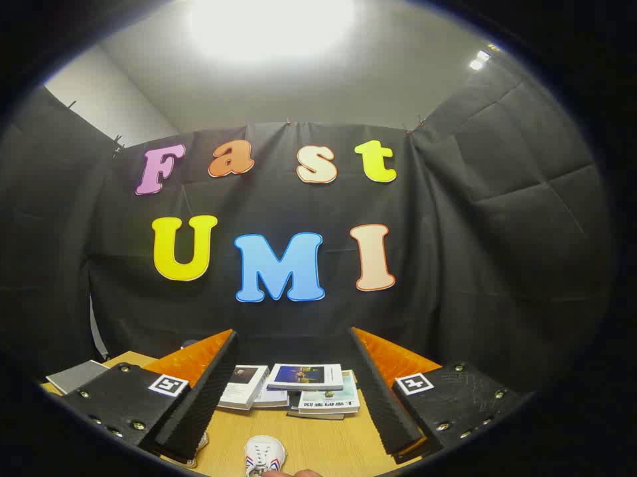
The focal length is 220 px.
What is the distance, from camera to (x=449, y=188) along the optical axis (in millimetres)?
758

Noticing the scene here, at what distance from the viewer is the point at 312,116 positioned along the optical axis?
2442 millimetres

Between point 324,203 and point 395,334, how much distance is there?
0.708 m

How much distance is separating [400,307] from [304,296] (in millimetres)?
402

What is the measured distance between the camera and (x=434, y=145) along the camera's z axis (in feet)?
2.662

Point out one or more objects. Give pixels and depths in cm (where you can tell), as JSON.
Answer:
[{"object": "bright lamp", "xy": [271, 23]}, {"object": "wooden bench", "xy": [320, 444]}, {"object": "plain white ceiling", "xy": [287, 93], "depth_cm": 205.2}]

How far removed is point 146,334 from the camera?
68.3 centimetres

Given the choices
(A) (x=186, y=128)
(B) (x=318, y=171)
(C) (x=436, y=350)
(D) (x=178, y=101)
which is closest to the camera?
(C) (x=436, y=350)

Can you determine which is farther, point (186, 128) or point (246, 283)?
point (186, 128)

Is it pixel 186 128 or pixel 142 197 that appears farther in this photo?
pixel 186 128

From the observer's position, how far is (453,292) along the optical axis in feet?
2.255

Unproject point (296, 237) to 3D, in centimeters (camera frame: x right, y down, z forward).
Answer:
(-8.8, -0.5, 86.1)

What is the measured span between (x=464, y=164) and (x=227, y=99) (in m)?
2.790

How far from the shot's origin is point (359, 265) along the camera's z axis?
84.9cm

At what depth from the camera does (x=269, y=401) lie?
0.424m

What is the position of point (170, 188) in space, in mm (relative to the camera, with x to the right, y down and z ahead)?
(-733, -302, 884)

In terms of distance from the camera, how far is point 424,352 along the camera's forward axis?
2.378ft

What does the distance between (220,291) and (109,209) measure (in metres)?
0.947
